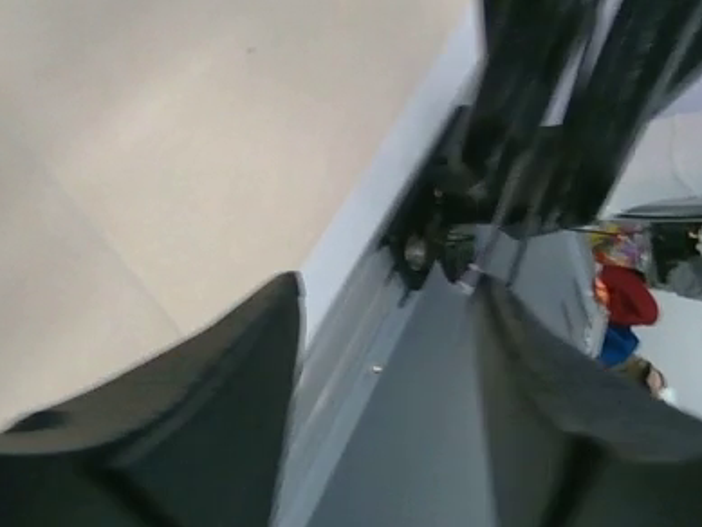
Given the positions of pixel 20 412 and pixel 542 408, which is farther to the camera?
pixel 20 412

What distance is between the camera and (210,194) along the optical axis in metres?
0.41

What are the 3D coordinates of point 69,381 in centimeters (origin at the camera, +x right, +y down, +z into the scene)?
(-13.0, 5.4, 34.6)

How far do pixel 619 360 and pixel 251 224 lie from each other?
1.10 meters

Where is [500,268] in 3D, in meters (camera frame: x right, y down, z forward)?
(0.165, 0.005, 0.771)

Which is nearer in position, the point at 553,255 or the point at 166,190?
the point at 166,190

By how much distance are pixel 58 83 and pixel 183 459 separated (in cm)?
30.4

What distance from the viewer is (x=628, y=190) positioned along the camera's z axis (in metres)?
0.50

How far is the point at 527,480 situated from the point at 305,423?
430 millimetres

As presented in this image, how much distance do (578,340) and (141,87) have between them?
2.642 ft

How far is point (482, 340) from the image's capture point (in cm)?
11.9

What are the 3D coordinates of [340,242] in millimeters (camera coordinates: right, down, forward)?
(-7, -16, 524)

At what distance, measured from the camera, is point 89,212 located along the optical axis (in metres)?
0.35

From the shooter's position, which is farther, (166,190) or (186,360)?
(166,190)

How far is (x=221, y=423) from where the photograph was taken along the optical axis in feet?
0.28

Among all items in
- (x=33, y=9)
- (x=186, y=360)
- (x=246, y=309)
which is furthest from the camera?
(x=33, y=9)

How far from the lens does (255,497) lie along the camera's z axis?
10.5 cm

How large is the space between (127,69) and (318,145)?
0.16 m

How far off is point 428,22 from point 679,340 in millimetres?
2146

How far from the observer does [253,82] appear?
441 mm

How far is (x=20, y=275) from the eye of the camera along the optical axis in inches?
12.74

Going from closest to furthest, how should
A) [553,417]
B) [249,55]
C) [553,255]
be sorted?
[553,417]
[249,55]
[553,255]

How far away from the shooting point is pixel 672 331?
7.925ft
